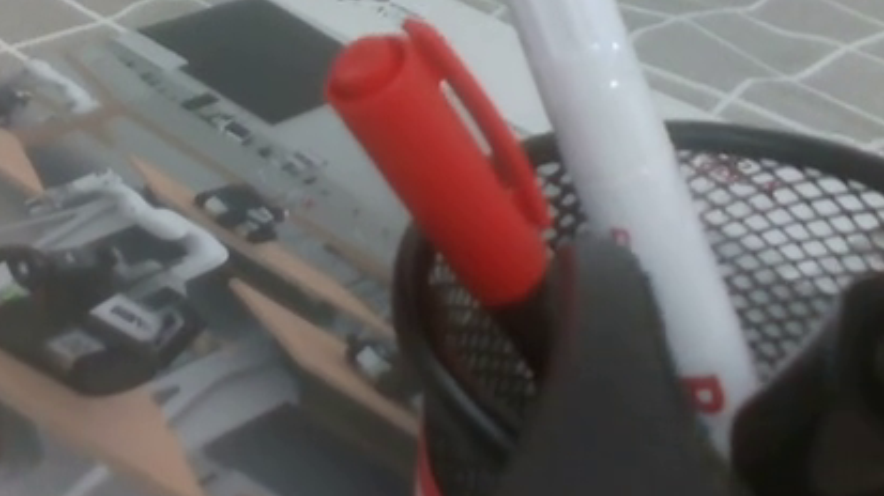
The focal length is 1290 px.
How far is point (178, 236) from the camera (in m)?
0.308
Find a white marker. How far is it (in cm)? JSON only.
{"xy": [593, 90], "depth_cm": 17.4}
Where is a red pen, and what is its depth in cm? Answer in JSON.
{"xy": [474, 202], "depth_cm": 15.9}
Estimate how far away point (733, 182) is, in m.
0.201
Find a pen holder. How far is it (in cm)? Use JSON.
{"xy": [773, 193], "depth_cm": 20.0}
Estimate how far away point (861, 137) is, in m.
0.415
